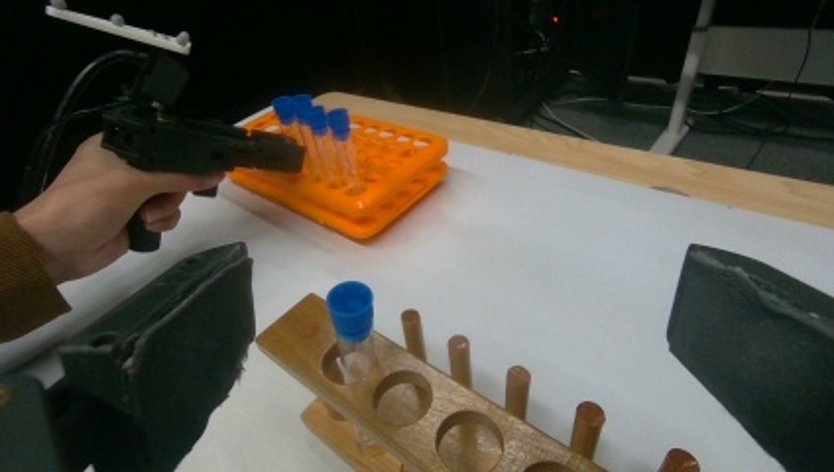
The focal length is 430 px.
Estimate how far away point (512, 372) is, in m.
0.17
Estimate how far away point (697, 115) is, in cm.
167.8
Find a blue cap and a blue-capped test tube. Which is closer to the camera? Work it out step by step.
Blue cap: at (351, 295), depth ≈ 15.4 cm
Blue-capped test tube: at (337, 117), depth ≈ 30.4 cm
Compare the depths: 15.4 < 30.4
Closer: blue cap
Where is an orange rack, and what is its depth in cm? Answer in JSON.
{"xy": [400, 152], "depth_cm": 39.1}
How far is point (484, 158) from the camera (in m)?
0.45
